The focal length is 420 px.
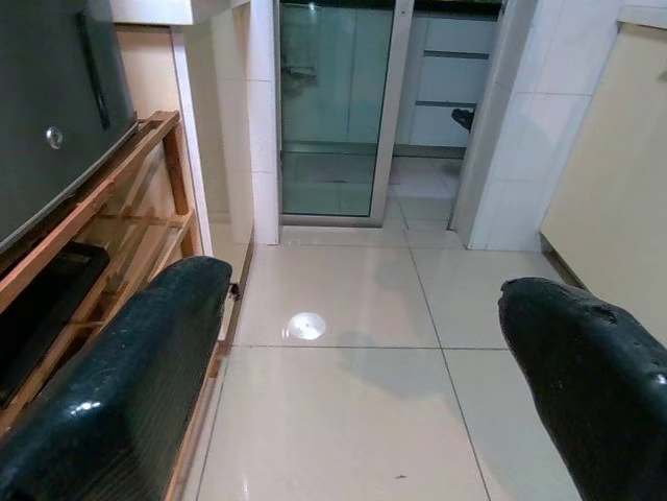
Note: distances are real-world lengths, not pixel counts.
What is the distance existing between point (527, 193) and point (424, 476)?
884 millimetres

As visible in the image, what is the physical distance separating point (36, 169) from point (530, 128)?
119.1 cm

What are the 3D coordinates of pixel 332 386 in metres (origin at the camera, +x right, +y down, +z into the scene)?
(0.002, 0.320, 0.952)

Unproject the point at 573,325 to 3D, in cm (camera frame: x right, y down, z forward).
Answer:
(4.2, 1.4, 7.4)

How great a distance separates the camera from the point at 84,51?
456mm

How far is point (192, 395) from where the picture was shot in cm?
8.1

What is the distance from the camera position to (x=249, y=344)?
103.5 cm

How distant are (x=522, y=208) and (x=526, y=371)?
53.69 inches

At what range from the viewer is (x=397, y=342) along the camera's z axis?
1.058m

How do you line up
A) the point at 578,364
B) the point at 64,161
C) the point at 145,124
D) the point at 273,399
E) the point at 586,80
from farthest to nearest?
the point at 586,80, the point at 273,399, the point at 145,124, the point at 64,161, the point at 578,364

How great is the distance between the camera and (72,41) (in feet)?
1.424

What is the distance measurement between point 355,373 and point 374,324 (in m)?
0.165

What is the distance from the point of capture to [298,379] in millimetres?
962

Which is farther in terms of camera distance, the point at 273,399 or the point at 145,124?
the point at 273,399

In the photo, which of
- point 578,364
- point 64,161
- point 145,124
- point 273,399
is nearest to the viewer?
point 578,364

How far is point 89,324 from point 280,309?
67.5cm

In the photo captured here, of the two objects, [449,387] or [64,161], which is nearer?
[64,161]

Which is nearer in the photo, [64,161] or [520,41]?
[64,161]

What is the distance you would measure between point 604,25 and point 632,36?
2.76 inches

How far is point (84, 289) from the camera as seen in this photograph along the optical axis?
48.5cm

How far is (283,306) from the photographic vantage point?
114.8cm

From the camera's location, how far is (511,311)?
0.096m

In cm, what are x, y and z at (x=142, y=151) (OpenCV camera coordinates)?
(-25.5, -12.4, 56.8)
